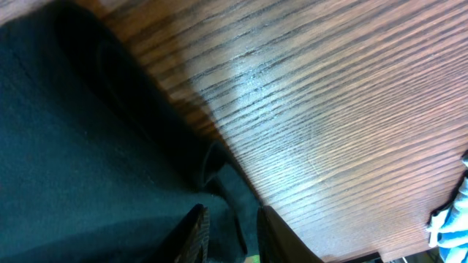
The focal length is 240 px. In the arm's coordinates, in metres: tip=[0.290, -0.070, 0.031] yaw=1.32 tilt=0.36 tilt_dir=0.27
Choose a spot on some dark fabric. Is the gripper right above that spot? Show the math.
Dark fabric: at (98, 192)
Spot straight below the gripper: (218, 151)
Offset right in the picture ~ -0.062 m
Offset up in the picture ~ -0.012 m
Picture right, in the arm's axes = (cos(yaw), sin(yaw)) = (cos(1.32), sin(1.32)) = (0.248, 0.969)
Picture up, in the arm's axes = (-sin(yaw), cos(yaw)) = (-0.969, 0.248)
Move = offset right * picture right + offset up * picture up = -0.062 * (0.248, 0.969) + (-0.012) * (-0.969, 0.248) = (-0.004, -0.063) m
Target = tip + move = (0.290, -0.070) + (-0.004, -0.063) = (0.286, -0.133) m
Distance to move = sqrt((-0.004)**2 + (-0.063)**2) = 0.063 m
Lined up (within 0.02 m)? 0.063 >= 0.02, so no
